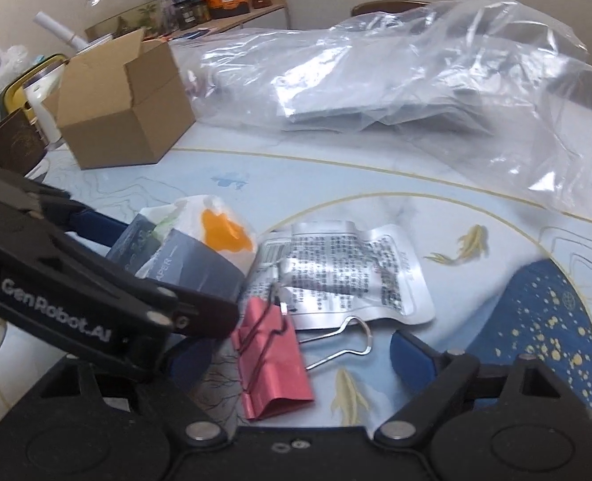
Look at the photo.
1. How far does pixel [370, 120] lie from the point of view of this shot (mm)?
I'd estimate 262 millimetres.
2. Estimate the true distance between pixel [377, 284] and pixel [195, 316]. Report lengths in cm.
It's about 9.4 centimetres.
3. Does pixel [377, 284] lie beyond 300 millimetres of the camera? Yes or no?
No
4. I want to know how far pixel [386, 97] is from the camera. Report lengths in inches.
Looks like 9.5 inches.
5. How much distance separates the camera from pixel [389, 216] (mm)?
I'd say 219 millimetres.
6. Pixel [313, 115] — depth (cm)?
Pixel [313, 115] sits about 27.8 centimetres away.
